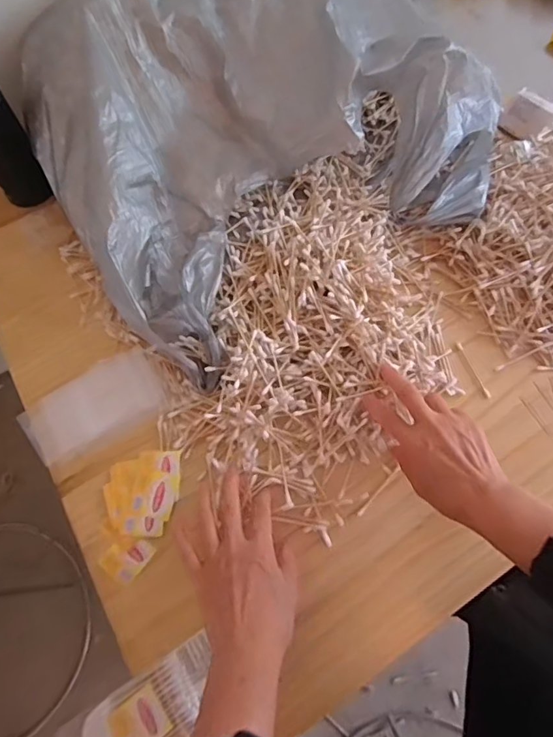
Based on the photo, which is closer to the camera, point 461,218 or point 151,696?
point 151,696

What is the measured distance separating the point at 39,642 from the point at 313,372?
0.973m

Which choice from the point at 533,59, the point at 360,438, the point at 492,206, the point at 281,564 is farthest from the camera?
the point at 533,59

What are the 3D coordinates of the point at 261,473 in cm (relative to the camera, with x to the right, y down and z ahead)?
(-1.5, 10.2, 53.6)

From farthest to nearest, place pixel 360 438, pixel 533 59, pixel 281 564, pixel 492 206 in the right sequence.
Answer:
pixel 533 59 > pixel 492 206 > pixel 360 438 > pixel 281 564

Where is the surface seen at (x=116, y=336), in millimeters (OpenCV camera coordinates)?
(-183, -38, 593)

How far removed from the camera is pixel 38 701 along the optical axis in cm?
112.1

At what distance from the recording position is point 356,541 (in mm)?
526

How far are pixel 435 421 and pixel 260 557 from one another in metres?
0.192

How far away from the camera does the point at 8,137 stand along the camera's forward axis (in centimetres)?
57.2

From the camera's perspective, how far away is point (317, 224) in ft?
1.903

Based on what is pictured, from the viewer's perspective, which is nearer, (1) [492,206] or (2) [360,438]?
(2) [360,438]

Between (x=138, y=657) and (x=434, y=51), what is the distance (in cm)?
67.3

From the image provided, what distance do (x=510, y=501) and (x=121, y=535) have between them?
0.362m

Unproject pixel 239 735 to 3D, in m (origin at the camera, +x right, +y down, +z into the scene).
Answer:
(-0.023, 0.227, 0.356)

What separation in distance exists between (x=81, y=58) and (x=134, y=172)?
5.47 inches

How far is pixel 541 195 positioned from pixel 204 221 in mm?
394

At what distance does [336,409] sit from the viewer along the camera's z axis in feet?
1.798

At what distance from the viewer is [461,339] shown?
0.587 meters

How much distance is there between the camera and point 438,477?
0.455 meters

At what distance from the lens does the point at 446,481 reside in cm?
45.1

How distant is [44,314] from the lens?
62.7cm

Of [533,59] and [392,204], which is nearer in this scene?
[392,204]
